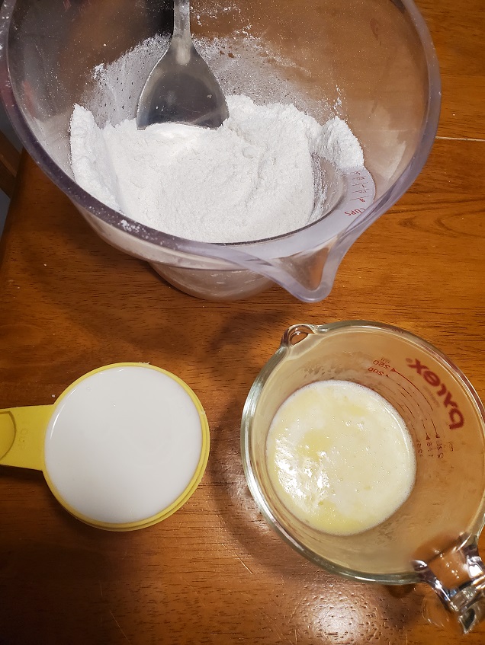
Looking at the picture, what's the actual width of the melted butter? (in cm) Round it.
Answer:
around 7cm
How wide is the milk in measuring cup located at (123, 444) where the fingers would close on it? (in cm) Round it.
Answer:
around 8cm
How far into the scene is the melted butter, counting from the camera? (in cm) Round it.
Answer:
around 34cm
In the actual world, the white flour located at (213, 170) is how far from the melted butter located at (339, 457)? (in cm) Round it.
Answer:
around 16cm
